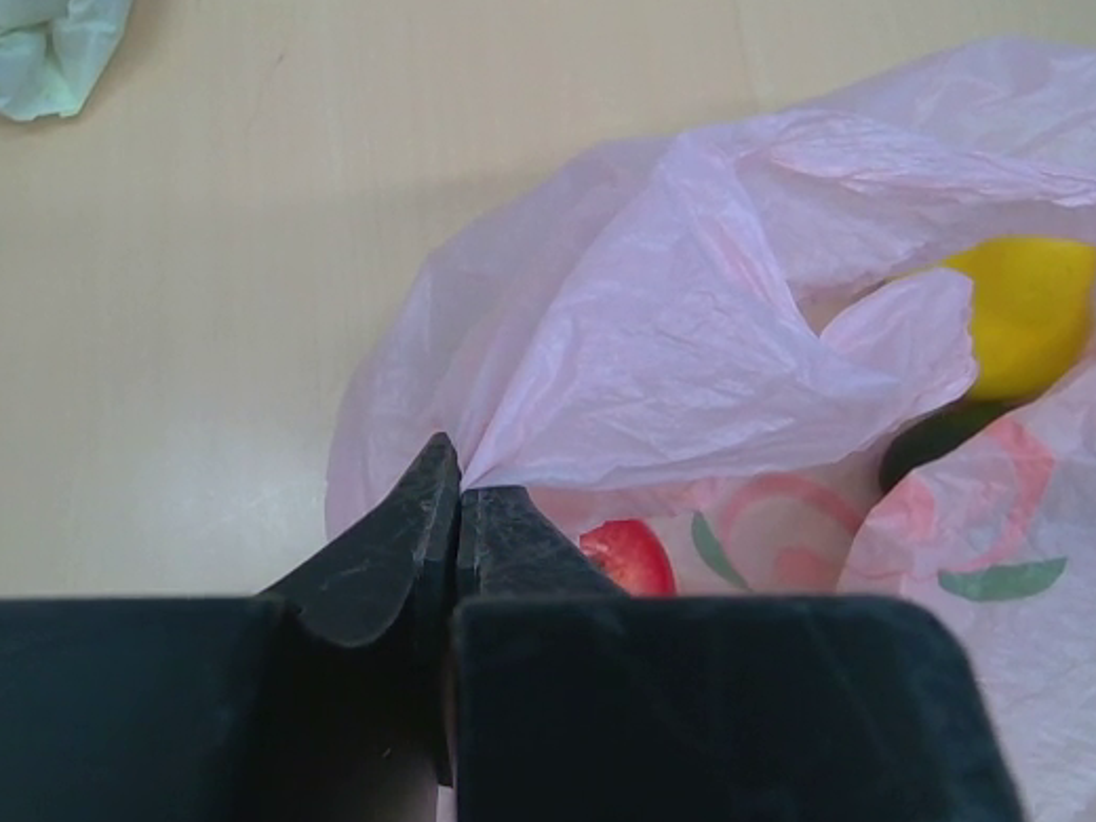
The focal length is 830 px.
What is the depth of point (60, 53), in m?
0.353
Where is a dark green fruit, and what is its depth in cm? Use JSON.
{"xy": [955, 424], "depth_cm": 31.1}
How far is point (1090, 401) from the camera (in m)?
0.267
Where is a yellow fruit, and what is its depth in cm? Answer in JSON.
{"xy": [1031, 283], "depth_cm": 28.1}
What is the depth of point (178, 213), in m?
0.355
